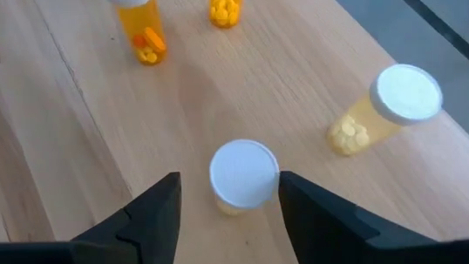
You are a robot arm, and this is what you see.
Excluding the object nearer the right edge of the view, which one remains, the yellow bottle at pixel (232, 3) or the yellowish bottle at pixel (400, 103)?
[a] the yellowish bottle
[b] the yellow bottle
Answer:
[b]
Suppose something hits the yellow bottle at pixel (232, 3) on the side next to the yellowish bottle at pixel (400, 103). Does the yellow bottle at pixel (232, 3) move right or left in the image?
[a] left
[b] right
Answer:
[a]
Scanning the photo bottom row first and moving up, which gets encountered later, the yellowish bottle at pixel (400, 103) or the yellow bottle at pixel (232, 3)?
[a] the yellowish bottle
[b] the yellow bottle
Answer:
[b]
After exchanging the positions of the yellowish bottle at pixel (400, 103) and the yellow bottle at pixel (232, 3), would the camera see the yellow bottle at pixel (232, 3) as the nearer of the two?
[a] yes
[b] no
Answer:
[a]
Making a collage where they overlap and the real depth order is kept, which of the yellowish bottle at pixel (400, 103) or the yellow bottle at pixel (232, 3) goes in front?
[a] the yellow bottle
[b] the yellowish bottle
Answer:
[b]
